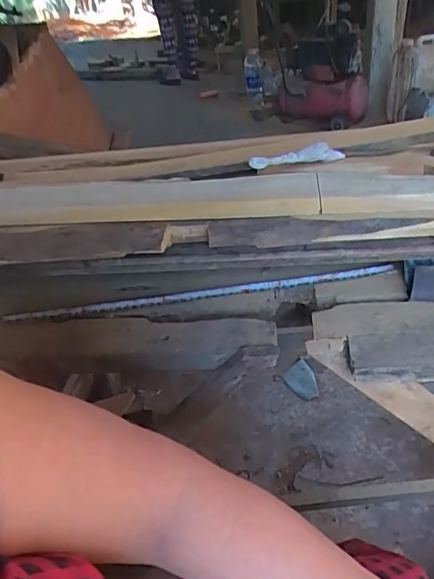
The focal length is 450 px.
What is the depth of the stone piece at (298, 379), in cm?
125.8
